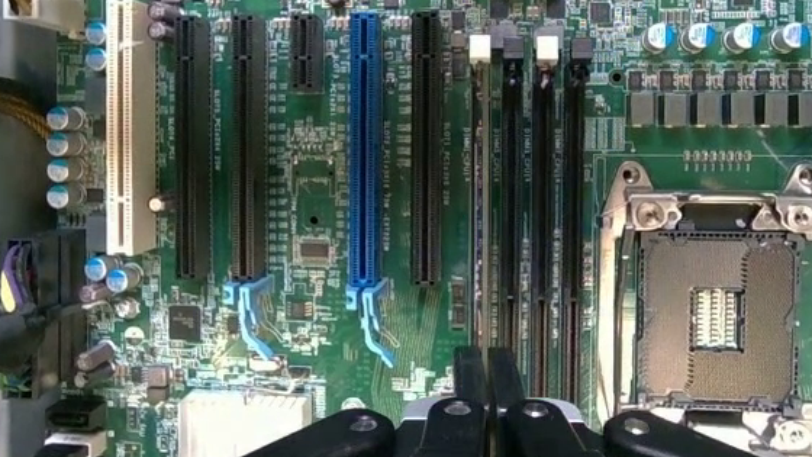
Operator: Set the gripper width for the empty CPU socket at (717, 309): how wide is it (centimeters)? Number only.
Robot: 4.8
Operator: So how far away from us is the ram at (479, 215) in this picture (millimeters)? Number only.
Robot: 191
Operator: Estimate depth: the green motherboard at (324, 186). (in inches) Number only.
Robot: 7.8
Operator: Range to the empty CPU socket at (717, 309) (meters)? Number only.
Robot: 0.187
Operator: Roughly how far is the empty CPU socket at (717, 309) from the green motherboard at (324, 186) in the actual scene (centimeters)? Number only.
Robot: 13.8
